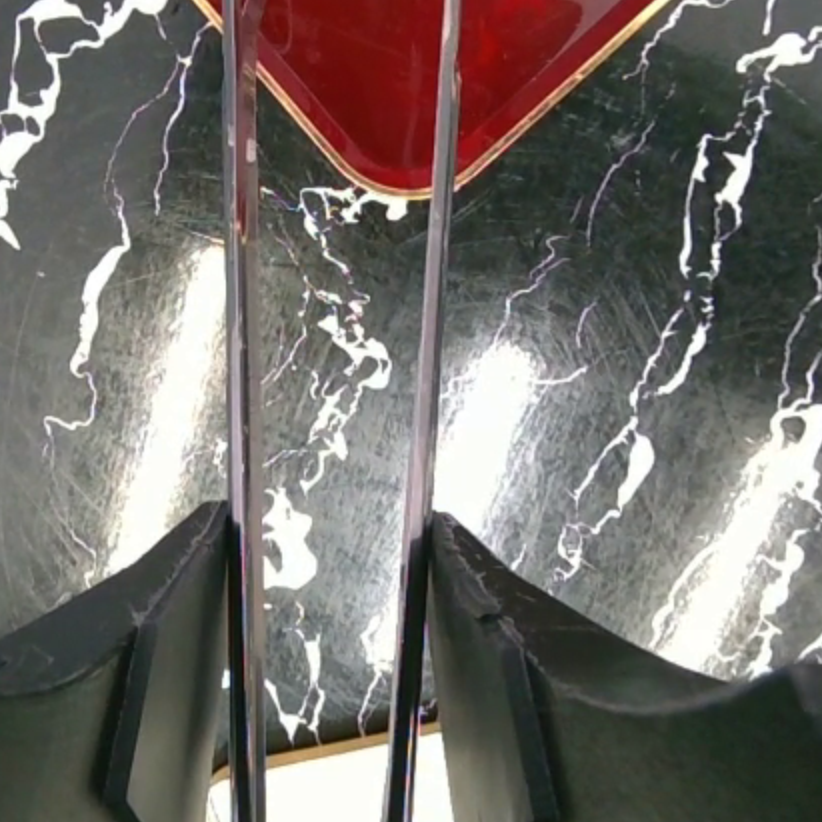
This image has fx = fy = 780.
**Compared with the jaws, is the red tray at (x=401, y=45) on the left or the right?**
right

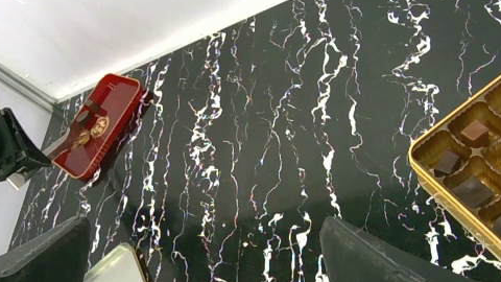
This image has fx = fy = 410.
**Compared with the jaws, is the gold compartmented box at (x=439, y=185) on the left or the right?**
right

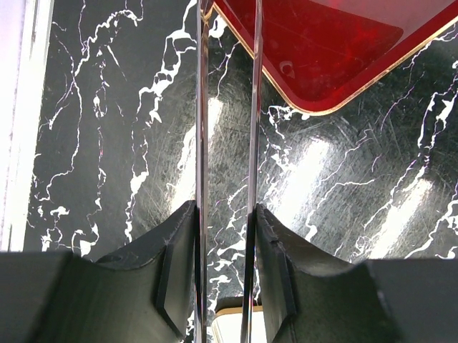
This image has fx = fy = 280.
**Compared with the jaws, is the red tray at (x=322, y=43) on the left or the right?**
right

